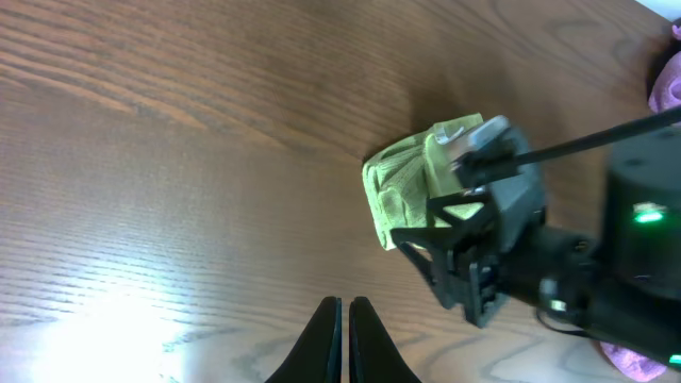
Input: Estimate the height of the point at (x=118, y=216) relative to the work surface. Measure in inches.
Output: Its height is 0.0 inches.
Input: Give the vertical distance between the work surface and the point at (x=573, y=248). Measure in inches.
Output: Its height is 8.0 inches.
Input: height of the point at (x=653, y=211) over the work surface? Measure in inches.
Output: Its height is 10.2 inches.
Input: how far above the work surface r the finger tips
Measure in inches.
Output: I'd estimate 10.1 inches.
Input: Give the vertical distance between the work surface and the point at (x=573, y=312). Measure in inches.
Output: Its height is 8.1 inches.
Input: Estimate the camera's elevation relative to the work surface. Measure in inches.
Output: The camera is at 13.6 inches.
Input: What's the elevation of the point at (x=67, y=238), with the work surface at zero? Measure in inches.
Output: It's 0.0 inches up.
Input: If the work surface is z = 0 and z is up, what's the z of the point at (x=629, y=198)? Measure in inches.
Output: Its height is 10.0 inches.
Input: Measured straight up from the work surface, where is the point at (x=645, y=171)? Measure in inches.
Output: It's 10.1 inches up.
